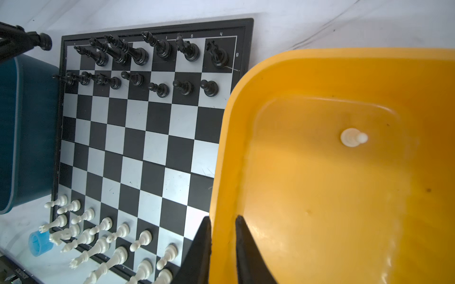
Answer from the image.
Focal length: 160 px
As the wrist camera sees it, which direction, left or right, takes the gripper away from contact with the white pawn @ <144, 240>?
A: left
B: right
B
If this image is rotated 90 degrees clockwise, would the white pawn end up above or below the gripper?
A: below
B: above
B
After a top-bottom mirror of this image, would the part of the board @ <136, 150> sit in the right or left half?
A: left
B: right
A
